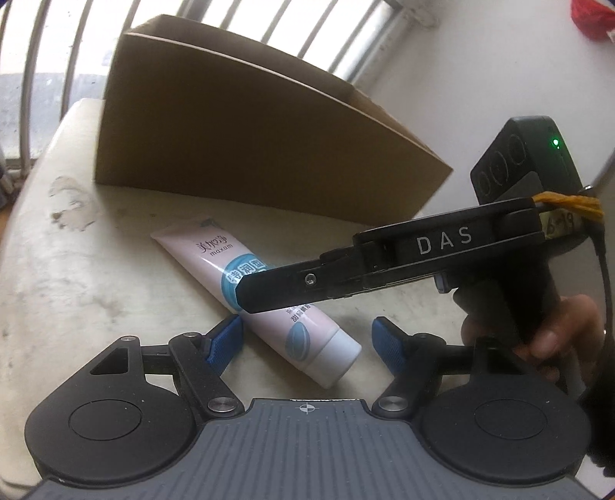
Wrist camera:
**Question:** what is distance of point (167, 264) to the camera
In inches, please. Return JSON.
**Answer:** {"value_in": 5.6}

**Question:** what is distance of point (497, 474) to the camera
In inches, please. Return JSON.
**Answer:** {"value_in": 1.3}

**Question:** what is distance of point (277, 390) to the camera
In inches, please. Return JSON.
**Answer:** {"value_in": 4.9}

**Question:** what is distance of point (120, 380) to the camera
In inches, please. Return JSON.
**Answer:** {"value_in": 2.5}

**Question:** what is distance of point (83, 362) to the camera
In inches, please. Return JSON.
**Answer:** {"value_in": 3.3}

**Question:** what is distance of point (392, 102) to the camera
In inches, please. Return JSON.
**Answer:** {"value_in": 29.4}

